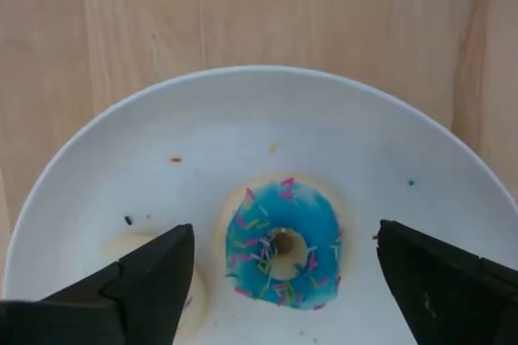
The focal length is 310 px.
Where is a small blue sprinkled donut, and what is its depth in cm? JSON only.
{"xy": [280, 243], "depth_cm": 11.0}
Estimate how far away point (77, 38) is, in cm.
12.4
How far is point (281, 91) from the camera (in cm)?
10.3
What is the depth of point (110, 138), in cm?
11.2
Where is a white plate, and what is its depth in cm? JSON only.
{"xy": [185, 125], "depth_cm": 11.7}
